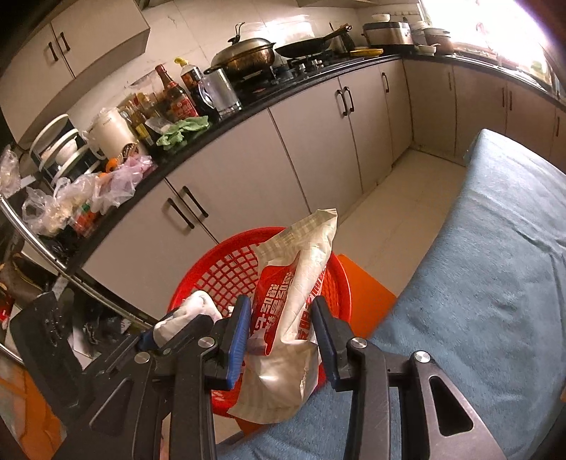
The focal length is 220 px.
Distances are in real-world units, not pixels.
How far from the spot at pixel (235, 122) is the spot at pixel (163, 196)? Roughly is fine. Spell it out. Two hundred ninety-nine millimetres
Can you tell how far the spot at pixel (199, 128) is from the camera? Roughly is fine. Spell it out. Five hundred seventy-one millimetres
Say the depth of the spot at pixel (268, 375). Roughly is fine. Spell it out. Eighty-seven millimetres
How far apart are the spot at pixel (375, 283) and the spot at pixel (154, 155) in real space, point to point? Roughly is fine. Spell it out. Seven hundred ten millimetres
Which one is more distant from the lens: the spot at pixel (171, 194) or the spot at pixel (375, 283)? The spot at pixel (171, 194)
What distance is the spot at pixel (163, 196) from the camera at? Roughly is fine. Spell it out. Five hundred forty-seven millimetres
